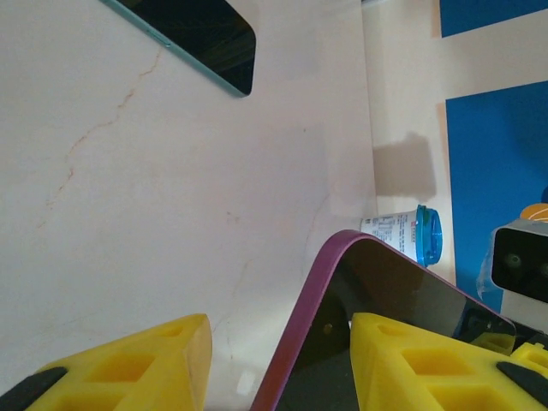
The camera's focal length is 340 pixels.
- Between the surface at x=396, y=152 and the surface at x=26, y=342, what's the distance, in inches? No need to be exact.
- Approximately 25 in.
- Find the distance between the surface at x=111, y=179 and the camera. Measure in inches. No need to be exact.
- Approximately 8 in.
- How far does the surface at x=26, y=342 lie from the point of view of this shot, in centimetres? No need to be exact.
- Approximately 16 cm.
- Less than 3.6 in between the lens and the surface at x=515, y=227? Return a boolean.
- False
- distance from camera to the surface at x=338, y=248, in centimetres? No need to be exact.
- Approximately 9 cm.
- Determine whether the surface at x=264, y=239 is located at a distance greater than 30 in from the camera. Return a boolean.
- False
